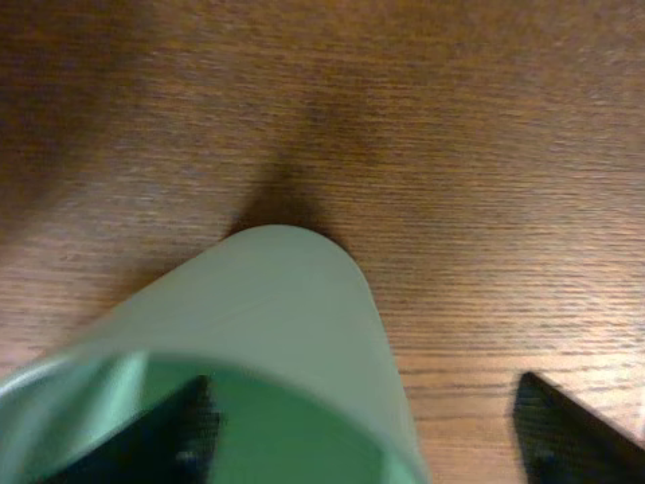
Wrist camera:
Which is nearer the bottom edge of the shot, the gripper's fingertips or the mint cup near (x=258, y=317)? The gripper's fingertips.
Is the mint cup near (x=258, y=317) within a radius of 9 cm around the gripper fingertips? Yes.
